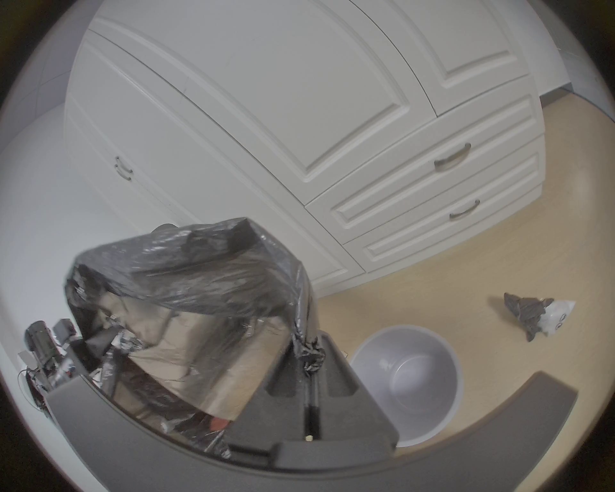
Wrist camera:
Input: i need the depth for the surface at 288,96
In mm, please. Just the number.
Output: 268
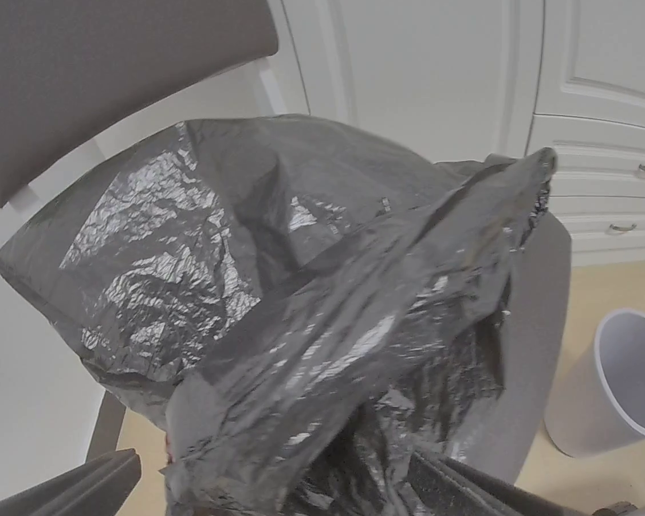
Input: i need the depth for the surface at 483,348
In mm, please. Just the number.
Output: 167
